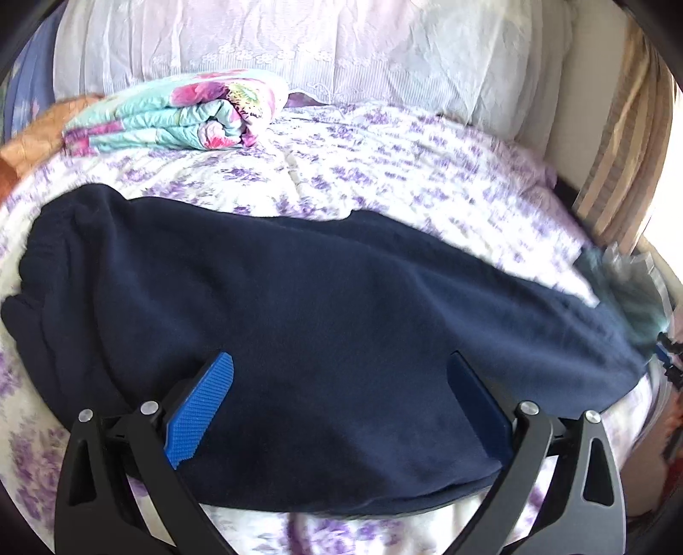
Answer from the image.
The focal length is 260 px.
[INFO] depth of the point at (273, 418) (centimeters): 10
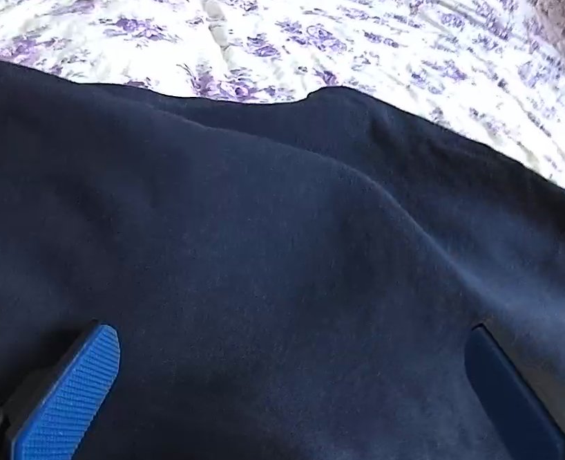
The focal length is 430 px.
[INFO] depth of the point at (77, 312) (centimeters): 11
